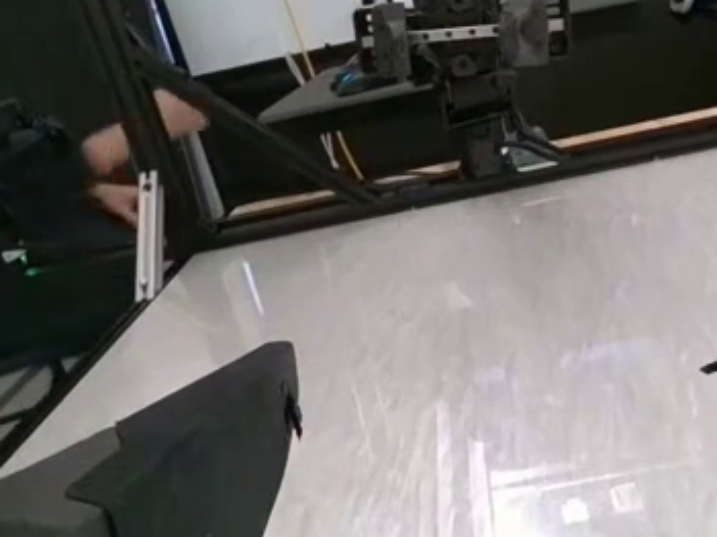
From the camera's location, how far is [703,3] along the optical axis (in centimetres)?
251.6

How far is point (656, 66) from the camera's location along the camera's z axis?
8.823ft

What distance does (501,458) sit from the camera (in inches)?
13.40

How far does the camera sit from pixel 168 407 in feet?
0.279

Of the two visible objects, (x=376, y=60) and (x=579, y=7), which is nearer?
(x=376, y=60)

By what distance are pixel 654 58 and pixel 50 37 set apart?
8.202ft

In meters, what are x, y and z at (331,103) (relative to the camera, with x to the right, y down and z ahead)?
(-0.047, -0.321, 1.306)

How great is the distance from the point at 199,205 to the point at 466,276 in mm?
384

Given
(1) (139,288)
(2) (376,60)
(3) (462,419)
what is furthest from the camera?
(1) (139,288)

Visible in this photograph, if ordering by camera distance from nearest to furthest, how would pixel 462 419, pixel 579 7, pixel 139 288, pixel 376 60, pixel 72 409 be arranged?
pixel 462 419 → pixel 72 409 → pixel 376 60 → pixel 139 288 → pixel 579 7

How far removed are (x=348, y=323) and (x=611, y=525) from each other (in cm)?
28.4

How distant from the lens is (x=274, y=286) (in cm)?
64.8

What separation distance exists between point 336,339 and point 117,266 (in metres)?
0.423

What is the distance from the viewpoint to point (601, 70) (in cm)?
271.4

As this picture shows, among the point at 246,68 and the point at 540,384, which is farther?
the point at 246,68

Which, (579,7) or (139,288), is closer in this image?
(139,288)

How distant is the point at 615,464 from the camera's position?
313 millimetres

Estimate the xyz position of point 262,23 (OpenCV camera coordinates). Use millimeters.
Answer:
(-439, -1152, 3189)

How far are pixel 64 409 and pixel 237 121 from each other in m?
0.369

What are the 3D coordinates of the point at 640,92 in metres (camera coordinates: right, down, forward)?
(1.217, -0.760, 2.733)

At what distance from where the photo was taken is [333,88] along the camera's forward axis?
142.3 centimetres

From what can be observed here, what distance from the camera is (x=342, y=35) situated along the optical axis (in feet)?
10.362
